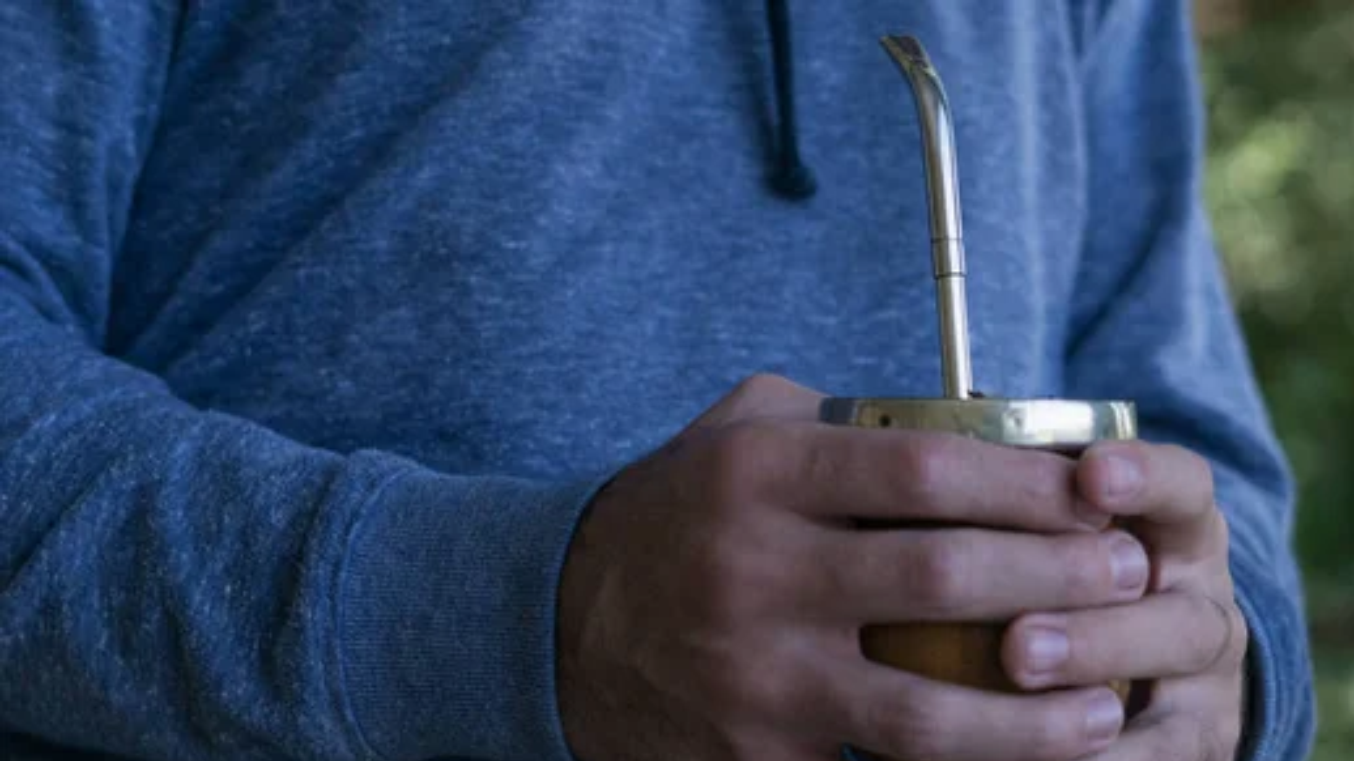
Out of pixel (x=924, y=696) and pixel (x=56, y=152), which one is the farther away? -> pixel (x=56, y=152)
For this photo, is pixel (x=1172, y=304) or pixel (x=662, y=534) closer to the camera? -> pixel (x=662, y=534)
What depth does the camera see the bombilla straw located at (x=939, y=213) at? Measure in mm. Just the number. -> 650
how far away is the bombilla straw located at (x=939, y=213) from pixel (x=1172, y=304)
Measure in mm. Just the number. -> 267
